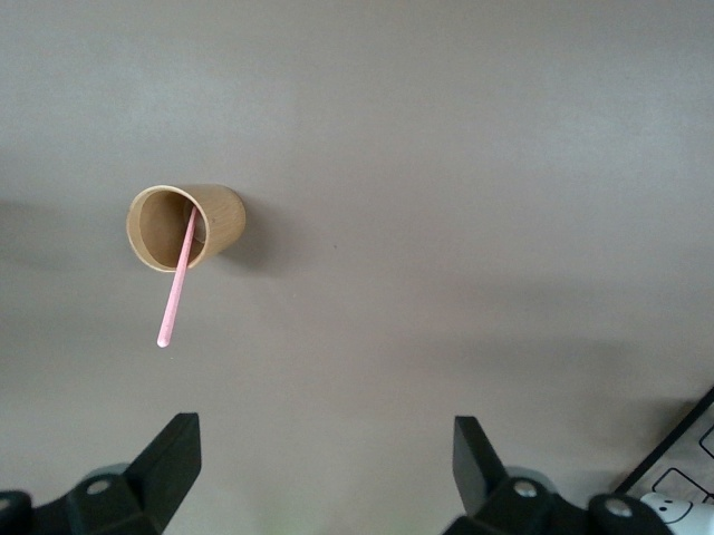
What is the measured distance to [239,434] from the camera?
590mm

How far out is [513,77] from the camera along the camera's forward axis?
488 mm

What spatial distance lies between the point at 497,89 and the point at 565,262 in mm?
224

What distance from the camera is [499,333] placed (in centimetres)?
55.5

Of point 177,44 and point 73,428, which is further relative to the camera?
point 73,428

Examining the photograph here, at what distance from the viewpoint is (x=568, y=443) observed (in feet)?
1.934

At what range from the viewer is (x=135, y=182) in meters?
0.516

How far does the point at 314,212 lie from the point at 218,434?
13.13 inches

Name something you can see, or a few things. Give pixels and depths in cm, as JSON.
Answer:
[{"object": "white power strip", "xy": [681, 485], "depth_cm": 57.9}]

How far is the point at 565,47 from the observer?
0.481m

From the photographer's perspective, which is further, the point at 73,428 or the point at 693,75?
the point at 73,428

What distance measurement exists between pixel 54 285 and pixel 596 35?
2.348 ft

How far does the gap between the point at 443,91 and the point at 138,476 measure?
1.586 ft

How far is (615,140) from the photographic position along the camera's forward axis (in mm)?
502

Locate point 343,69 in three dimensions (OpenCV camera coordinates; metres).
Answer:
(-0.019, -0.227, 0.487)

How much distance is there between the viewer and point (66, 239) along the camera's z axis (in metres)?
0.532

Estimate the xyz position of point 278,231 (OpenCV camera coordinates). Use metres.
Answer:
(-0.100, -0.046, 0.528)
